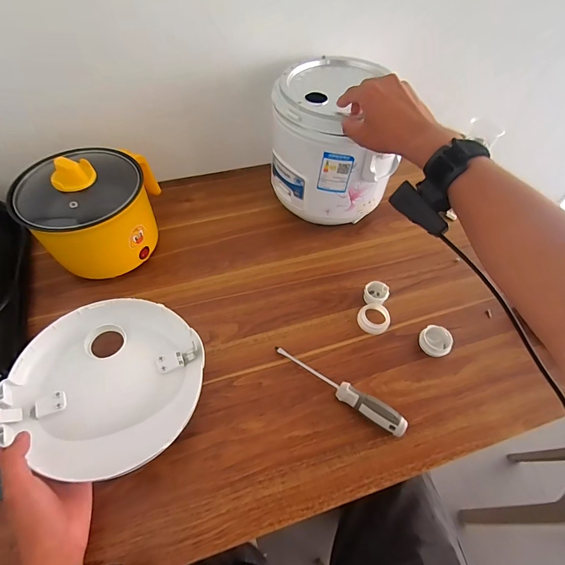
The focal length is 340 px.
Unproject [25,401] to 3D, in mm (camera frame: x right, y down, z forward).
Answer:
(-290, 135, 383)

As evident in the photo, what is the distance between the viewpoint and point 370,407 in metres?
0.41

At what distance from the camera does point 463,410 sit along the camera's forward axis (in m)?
0.43

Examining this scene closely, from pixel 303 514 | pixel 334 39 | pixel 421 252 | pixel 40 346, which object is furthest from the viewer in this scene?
pixel 334 39

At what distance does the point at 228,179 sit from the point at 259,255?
0.21 meters

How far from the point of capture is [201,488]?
376 mm

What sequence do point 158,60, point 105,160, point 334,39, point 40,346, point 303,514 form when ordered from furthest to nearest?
point 334,39, point 158,60, point 105,160, point 40,346, point 303,514

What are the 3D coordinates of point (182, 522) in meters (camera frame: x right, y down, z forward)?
(-0.105, 0.253, 0.357)

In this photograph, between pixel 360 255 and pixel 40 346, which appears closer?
pixel 40 346

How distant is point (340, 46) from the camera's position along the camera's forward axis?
805mm

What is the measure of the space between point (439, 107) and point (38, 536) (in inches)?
37.76

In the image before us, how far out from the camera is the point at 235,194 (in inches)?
25.70

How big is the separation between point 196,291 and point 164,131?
39.1cm

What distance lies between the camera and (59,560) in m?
0.30

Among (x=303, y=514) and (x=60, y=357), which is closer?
(x=303, y=514)

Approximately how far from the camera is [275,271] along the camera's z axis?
21.68 inches

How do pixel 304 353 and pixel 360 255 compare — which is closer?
pixel 304 353

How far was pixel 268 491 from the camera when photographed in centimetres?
37.5

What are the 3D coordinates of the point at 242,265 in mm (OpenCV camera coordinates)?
(-64, -27, 553)

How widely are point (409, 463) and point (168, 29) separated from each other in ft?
2.72

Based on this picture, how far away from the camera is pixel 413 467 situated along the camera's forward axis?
39.2 cm

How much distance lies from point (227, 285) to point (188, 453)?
0.24 metres

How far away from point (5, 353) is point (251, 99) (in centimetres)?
62.9
